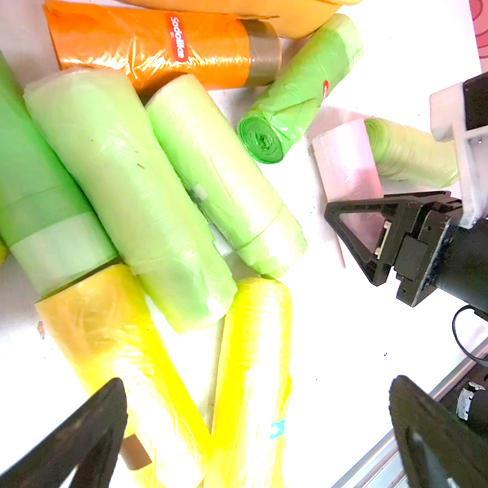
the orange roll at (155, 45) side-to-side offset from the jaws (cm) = 5.9 left
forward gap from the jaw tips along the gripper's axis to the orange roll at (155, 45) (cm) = 13.1
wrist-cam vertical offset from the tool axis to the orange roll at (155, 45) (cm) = 11.1 up
